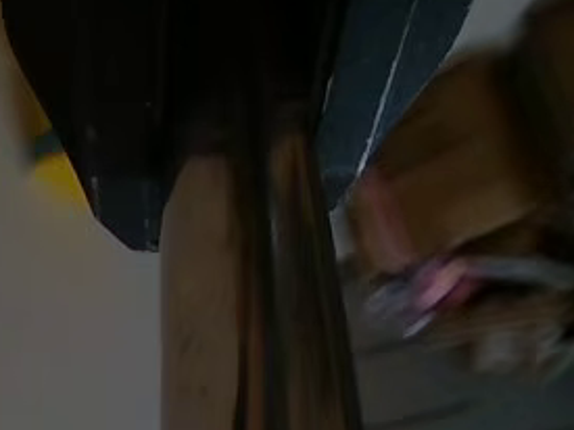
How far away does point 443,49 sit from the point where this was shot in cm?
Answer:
Along the camera's viewing axis, point 443,49 is 7.5 centimetres out.
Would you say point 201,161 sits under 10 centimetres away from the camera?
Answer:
Yes.
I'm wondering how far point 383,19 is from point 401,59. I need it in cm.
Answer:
Point 401,59 and point 383,19 sit about 0.4 centimetres from each other.
